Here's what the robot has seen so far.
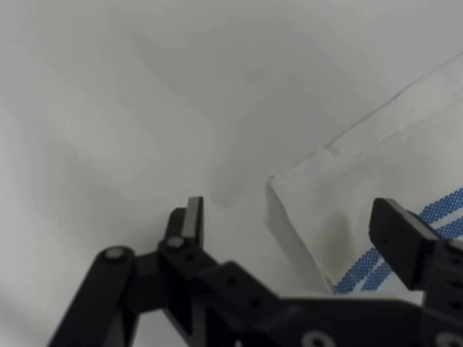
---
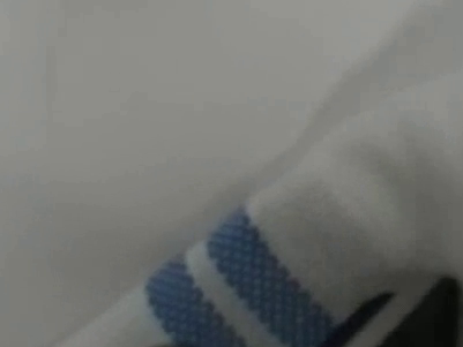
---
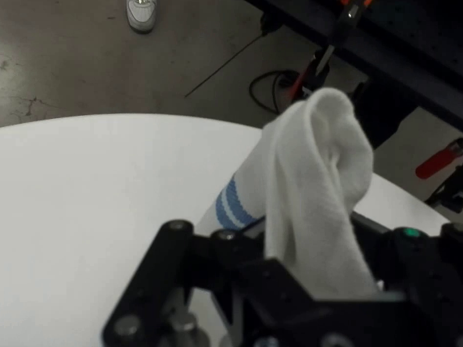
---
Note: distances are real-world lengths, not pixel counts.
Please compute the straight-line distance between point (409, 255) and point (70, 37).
~152 cm
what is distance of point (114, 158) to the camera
~34 cm
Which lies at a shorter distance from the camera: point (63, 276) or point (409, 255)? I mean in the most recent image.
point (409, 255)
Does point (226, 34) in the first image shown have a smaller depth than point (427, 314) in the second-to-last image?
nope
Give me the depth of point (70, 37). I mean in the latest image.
~137 cm
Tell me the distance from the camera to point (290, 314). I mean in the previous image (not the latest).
~15 cm
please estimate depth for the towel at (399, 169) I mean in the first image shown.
~18 cm
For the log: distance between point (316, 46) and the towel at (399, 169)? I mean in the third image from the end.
~8 cm
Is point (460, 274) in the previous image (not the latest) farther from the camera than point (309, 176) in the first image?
nope
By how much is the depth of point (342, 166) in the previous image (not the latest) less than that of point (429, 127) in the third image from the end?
3 cm
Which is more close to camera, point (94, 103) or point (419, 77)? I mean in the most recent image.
point (419, 77)
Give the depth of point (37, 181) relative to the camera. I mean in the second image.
~18 cm
